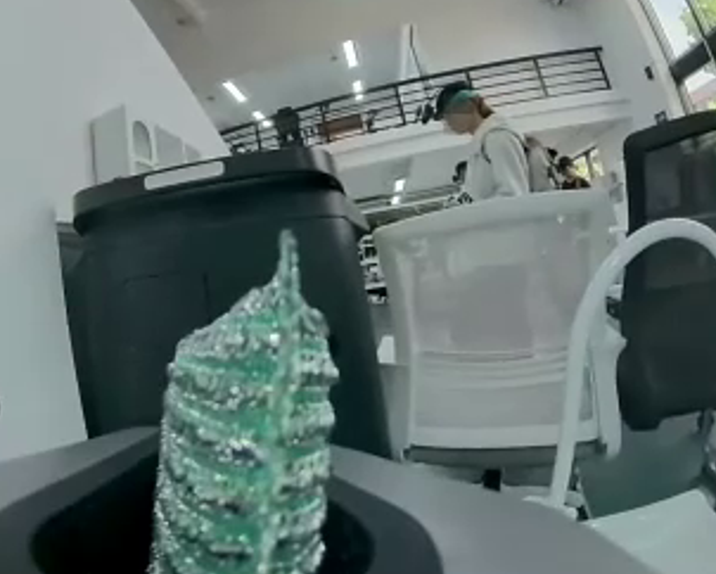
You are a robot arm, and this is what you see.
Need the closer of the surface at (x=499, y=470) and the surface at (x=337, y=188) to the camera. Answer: the surface at (x=337, y=188)
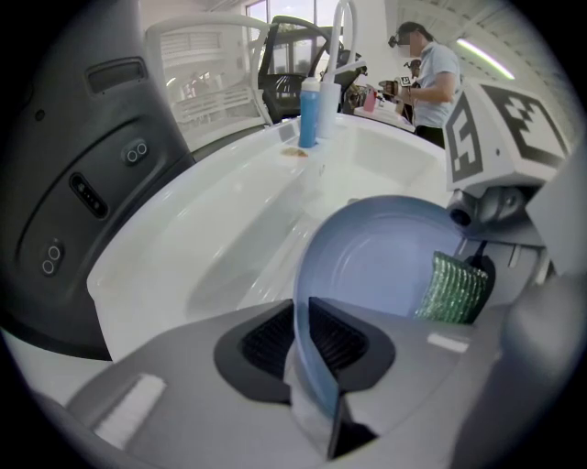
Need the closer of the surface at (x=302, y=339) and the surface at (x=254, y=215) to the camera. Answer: the surface at (x=302, y=339)
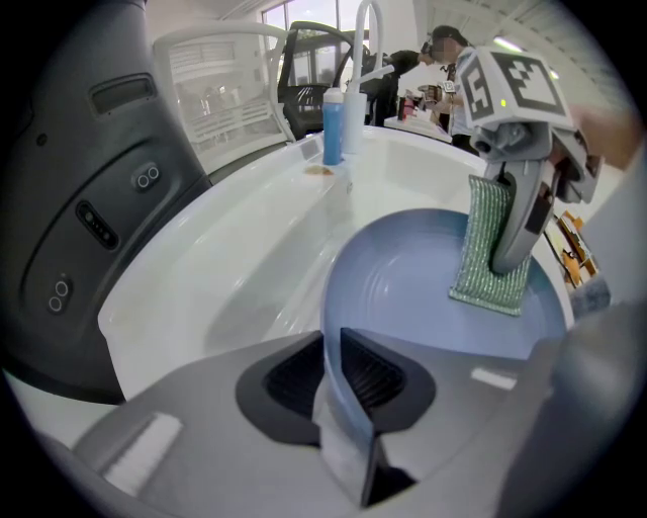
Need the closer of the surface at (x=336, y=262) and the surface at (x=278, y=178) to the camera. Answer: the surface at (x=336, y=262)
